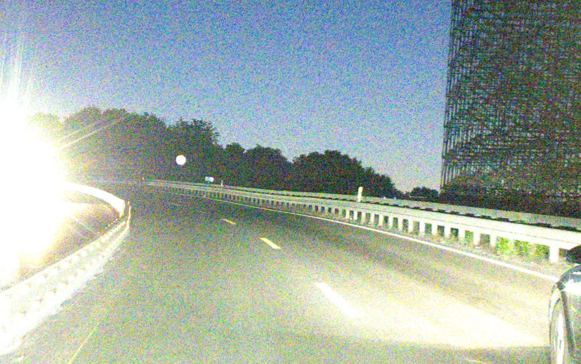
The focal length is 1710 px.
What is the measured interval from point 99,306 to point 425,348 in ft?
17.5

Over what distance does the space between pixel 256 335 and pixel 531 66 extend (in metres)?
64.2

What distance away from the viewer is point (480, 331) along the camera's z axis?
17322 millimetres

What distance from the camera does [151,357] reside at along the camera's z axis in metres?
14.4

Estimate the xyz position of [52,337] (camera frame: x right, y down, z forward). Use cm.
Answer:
(-221, 143, 1587)

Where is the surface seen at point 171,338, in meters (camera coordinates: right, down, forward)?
(-1.11, 1.45, 15.98)

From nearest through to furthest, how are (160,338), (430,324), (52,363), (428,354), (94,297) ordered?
(52,363), (428,354), (160,338), (430,324), (94,297)

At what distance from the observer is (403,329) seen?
17.3 meters

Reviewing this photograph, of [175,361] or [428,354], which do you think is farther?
[428,354]

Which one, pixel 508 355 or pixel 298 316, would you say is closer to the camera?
pixel 508 355

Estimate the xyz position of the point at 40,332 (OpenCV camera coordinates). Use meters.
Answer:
(-2.30, 1.37, 15.70)

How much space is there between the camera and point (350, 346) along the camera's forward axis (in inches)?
608

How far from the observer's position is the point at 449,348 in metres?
15.4

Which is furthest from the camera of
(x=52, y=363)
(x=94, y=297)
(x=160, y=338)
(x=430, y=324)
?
(x=94, y=297)

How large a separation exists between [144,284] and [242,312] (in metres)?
4.93

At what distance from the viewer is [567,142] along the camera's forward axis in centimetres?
6624

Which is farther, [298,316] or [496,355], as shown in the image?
[298,316]

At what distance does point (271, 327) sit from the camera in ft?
56.5

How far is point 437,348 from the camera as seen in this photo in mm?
15392

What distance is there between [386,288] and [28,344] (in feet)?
31.2

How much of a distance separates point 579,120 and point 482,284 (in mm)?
39687

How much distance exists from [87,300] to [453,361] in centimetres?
713

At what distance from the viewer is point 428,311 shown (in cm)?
1987
